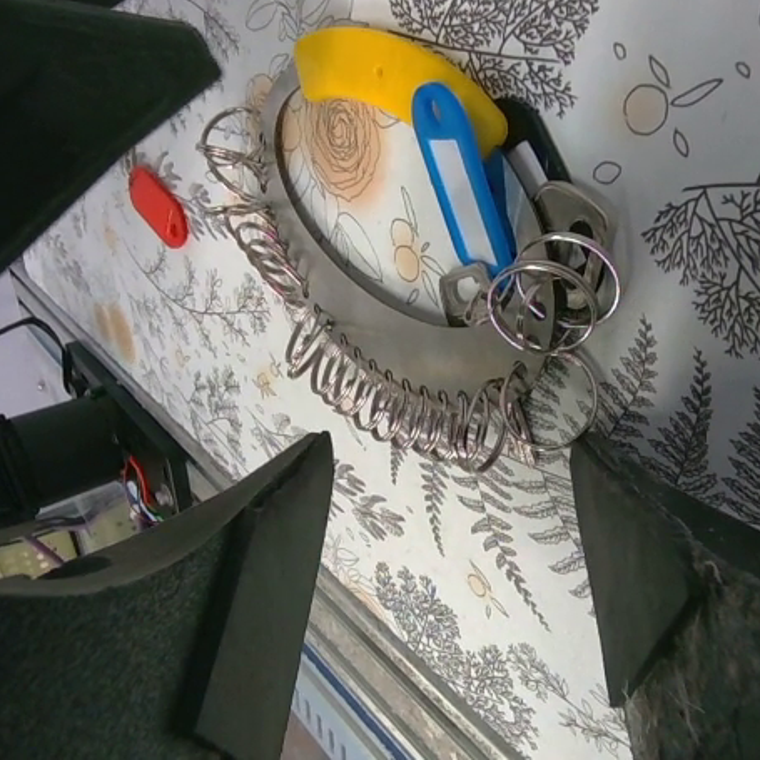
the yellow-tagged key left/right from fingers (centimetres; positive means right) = -2
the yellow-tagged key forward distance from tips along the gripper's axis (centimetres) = 7
